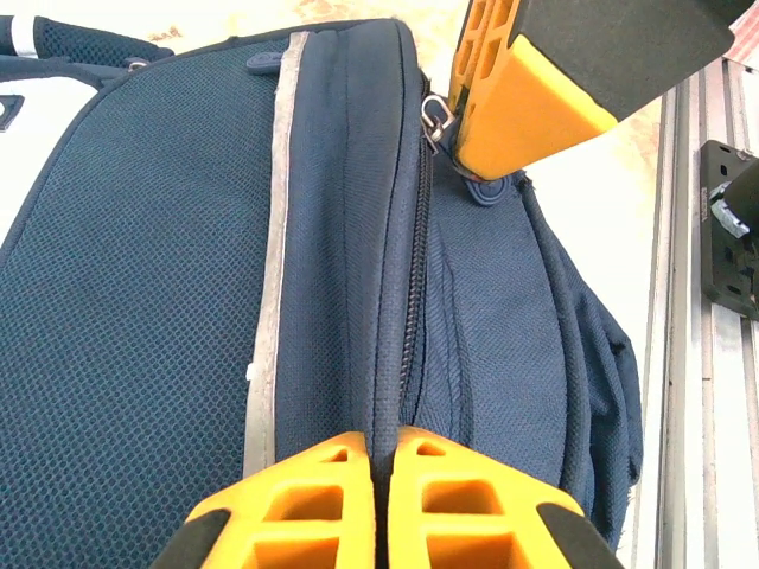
If this picture were rotated 180 degrees, would the zipper seen at x=433, y=127 end up to the left or right of the thin grey strip seen at x=262, y=372?
left
Sweeping your eyes across the image from left to right, which do you reach first, the thin grey strip seen at x=262, y=372 or the zipper seen at x=433, y=127?
the thin grey strip
